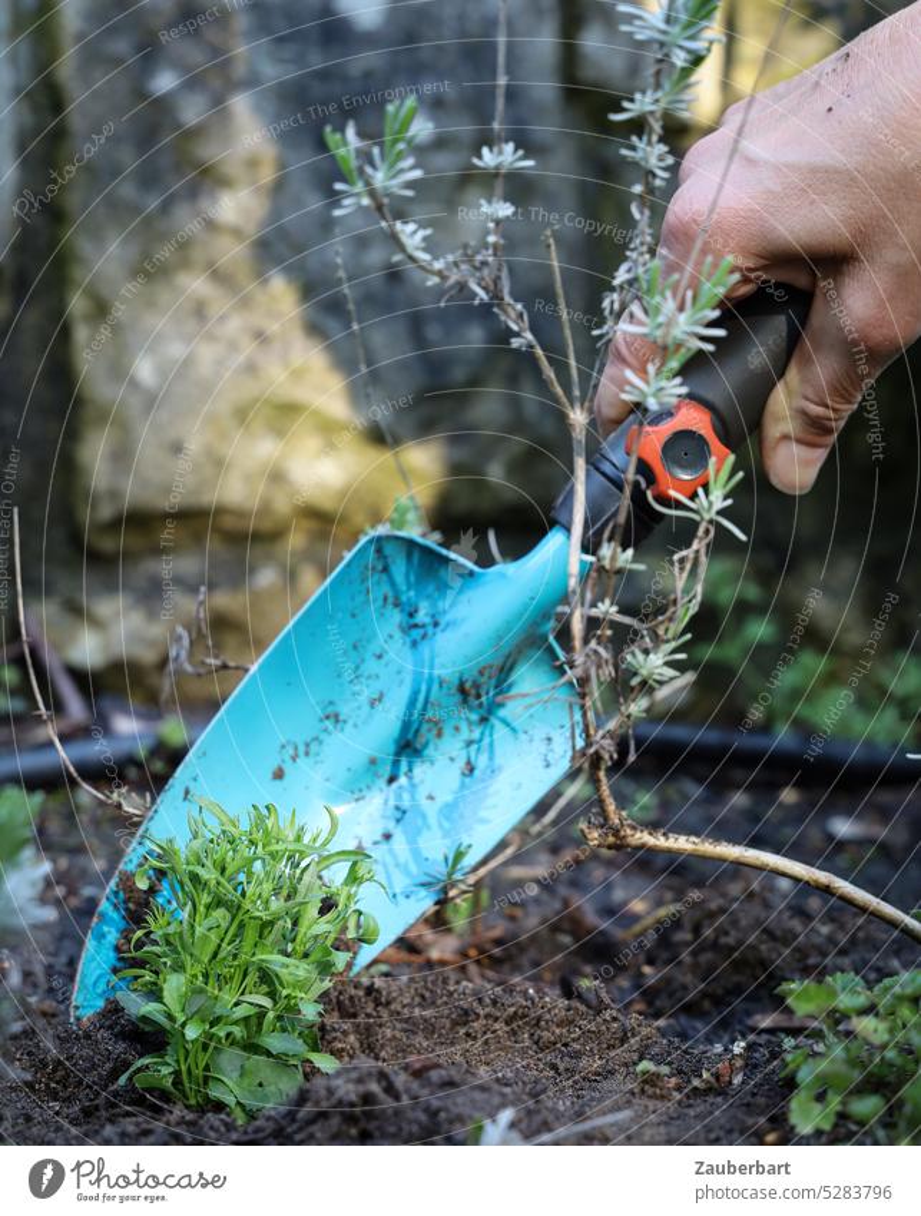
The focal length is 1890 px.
The small green seedling seen at [242, 957] or the garden trowel seen at [446, 669], farther from camera? Use a full sentence.
Given the small green seedling seen at [242, 957] and the garden trowel seen at [446, 669], the farther one from the lens is the garden trowel.
gripper aperture needed for the orange grip on handle seen at [678, 450]? Use a full sentence.
A gripper closing on the orange grip on handle seen at [678, 450] needs an opening of about 0.028 meters.
Am I right that the garden trowel seen at [446, 669] is wider than 0.058 meters?
Yep.
How much does the bare twig seen at [36, 688] measure along its longest side? Use a full sentence.
The physical length of the bare twig seen at [36, 688] comes to roughly 0.083 meters.
The black trowel handle seen at [693, 418] is how far from the small green seedling seen at [242, 957]? Use a full sentence.
Between the small green seedling seen at [242, 957] and the black trowel handle seen at [693, 418], the distance is 0.192 meters.
How much distance lies between the bare twig seen at [36, 688] and the garden trowel seen at [446, 669], point to point? Use a full sentence.
The real-world distance between the bare twig seen at [36, 688] and the garden trowel seen at [446, 669] is approximately 0.127 meters.
